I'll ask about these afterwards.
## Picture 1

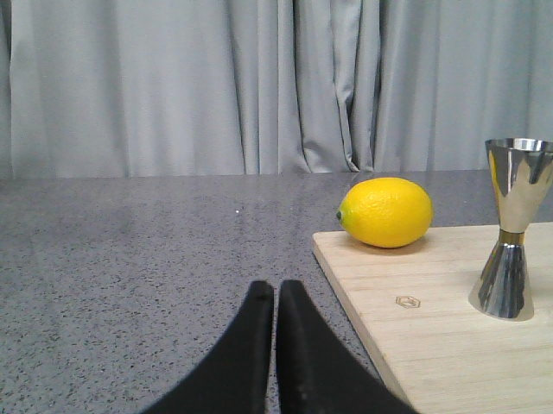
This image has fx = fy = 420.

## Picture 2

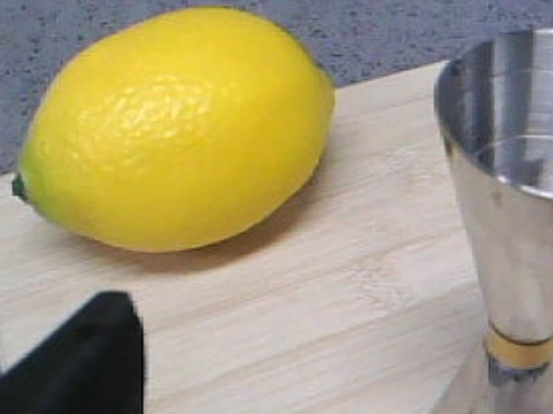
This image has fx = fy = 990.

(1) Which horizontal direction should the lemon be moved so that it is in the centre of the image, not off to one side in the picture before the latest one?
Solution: left
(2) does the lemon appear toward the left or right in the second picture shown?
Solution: left
